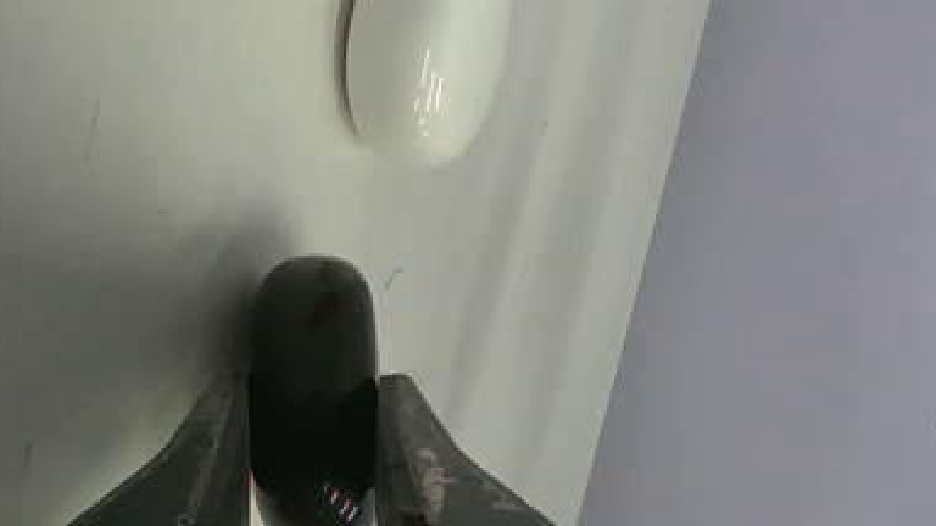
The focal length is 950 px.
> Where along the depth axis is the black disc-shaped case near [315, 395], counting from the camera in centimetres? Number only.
13.6
